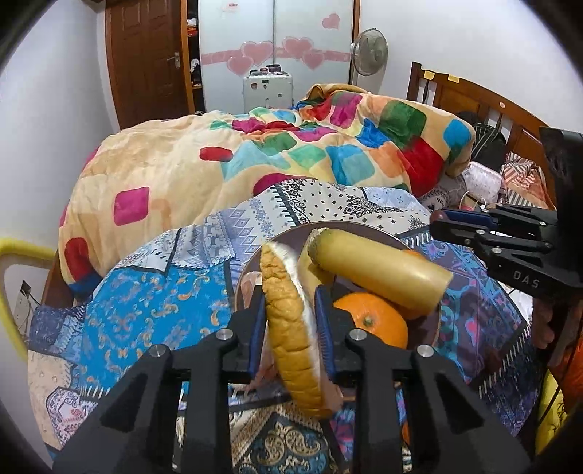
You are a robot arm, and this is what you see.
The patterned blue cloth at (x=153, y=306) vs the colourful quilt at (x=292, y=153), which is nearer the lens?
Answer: patterned blue cloth
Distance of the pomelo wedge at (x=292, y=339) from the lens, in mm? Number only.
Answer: 103
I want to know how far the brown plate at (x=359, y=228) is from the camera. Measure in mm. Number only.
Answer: 261
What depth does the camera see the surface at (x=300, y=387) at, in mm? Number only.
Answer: 96
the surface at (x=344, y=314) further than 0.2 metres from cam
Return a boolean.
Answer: false
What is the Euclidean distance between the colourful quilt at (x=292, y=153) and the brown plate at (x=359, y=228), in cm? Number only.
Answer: 33.3
